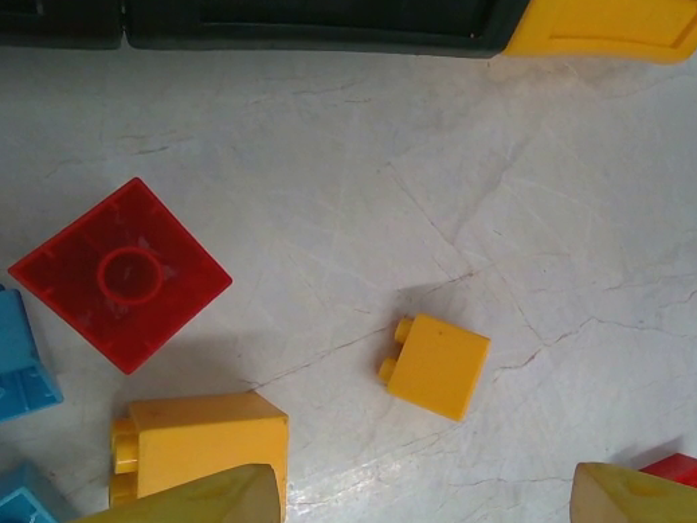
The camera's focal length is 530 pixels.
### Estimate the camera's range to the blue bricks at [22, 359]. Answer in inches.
4 inches

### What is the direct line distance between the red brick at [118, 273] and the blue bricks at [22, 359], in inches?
1 inch

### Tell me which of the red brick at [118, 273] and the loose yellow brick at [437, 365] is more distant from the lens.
the loose yellow brick

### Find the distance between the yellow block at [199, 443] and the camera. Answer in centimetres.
14 centimetres

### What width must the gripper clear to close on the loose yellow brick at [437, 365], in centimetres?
3 centimetres

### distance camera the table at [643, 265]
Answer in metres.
0.29 metres

